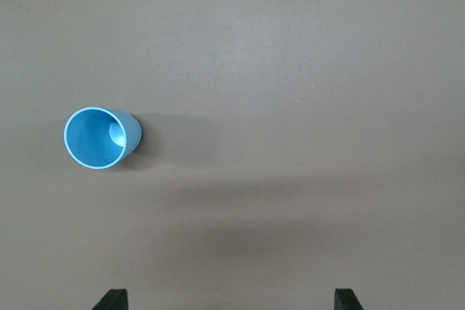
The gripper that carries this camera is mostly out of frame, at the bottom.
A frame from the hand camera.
Input: Relative to the gripper's current aim, how far over and up or down is the blue cup?
[A] 0.217m to the left and 0.071m down [B] 0.217m to the right and 0.071m down [C] 0.217m to the left and 0.071m up [D] 0.217m to the right and 0.071m up
Output: [C]
Input: how far is the blue cup in front of gripper along the direction its pointing
[A] 0.233m [B] 0.357m [C] 0.099m [D] 0.152m
Output: [B]
